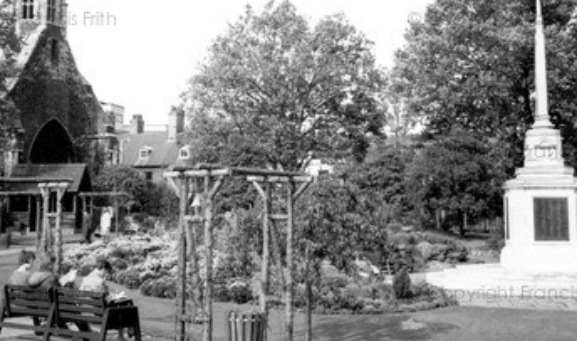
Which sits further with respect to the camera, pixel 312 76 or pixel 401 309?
pixel 312 76

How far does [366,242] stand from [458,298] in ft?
15.4

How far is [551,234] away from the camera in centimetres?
2070

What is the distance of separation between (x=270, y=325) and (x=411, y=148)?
97.1 ft

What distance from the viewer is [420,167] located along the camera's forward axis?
36.2m

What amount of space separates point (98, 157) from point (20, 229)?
11206 millimetres

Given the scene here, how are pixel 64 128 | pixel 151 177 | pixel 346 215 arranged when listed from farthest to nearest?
pixel 151 177, pixel 64 128, pixel 346 215

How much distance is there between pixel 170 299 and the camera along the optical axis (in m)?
17.8

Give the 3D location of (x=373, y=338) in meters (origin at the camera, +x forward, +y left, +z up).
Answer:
(12.64, -1.61, -3.18)

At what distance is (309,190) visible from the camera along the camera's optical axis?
15.0m

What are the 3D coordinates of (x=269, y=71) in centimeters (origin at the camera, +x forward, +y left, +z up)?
(3811, 111, 573)

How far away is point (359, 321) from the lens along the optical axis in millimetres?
14610

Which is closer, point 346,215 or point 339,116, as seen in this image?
point 346,215

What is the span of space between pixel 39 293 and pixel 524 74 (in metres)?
31.8

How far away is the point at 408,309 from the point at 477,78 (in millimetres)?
23143

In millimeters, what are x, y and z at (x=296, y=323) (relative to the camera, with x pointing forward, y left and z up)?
(14198, -163, -3252)

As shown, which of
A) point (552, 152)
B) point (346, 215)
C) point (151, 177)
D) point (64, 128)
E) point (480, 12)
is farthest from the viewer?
point (151, 177)

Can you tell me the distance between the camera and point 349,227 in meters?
14.6

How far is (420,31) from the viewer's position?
39230 mm

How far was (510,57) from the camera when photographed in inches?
1383

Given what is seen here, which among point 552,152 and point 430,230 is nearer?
point 552,152

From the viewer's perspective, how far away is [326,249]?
14.5 m

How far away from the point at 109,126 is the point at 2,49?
26.7m
